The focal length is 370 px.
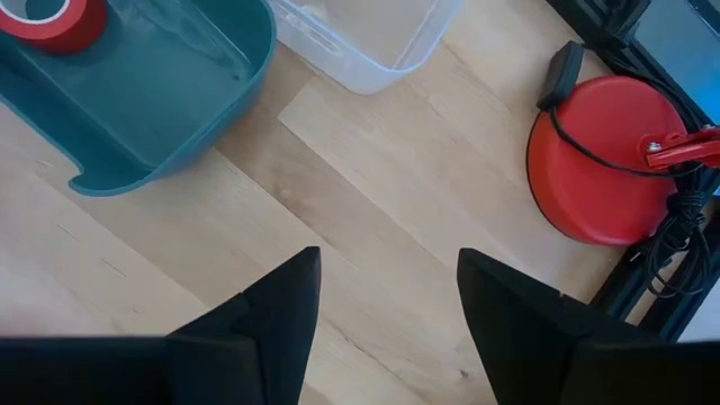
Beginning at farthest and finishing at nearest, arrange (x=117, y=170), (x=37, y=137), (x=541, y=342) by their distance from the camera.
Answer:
(x=37, y=137) > (x=117, y=170) > (x=541, y=342)

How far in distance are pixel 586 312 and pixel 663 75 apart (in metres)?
0.372

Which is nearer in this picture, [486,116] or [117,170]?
[117,170]

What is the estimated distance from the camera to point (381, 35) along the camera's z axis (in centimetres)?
29.7

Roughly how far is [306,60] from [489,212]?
0.645ft

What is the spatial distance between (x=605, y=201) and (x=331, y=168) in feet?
0.757

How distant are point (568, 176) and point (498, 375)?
0.266 metres

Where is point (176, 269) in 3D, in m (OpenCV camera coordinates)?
(-0.134, 0.050, 0.267)

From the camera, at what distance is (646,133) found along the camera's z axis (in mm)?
310

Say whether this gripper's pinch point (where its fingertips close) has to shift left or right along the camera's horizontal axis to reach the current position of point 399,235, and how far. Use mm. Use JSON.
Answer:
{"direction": "right", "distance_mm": 24}

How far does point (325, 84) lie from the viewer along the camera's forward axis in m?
0.289

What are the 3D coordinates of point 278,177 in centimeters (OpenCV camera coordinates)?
(-6.1, -1.9, 28.1)

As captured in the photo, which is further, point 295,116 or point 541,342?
point 295,116

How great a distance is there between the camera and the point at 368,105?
0.295m

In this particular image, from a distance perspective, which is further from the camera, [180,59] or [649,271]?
[649,271]

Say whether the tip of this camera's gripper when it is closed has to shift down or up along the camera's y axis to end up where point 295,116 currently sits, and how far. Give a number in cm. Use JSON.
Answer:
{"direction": "up", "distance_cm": 8.5}

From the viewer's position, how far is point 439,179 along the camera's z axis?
0.306 meters

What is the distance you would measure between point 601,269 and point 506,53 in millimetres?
214

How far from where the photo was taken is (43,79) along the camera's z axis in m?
0.251

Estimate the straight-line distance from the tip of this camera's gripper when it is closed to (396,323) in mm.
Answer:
206

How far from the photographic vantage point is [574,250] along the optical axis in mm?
328

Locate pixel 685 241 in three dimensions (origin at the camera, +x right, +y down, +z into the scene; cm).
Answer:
(26.2, 3.2, 29.0)

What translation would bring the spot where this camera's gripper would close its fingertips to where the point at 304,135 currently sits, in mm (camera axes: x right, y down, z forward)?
(-52, -70, 176)

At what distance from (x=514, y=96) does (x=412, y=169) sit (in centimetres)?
11.5

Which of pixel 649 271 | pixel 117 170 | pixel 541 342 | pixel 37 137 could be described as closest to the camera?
pixel 541 342

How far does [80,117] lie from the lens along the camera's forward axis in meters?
0.251

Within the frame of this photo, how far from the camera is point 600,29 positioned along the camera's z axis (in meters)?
0.313
